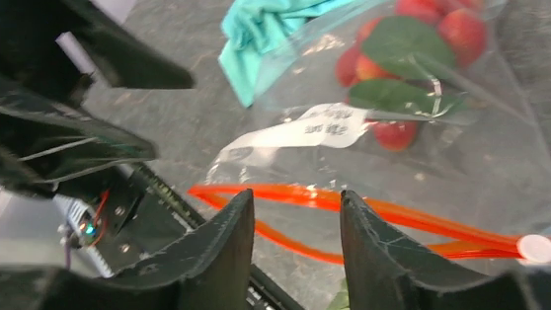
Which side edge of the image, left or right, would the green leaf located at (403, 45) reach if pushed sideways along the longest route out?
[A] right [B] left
[B] left
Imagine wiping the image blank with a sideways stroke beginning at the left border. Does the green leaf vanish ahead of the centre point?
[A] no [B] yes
[A] no
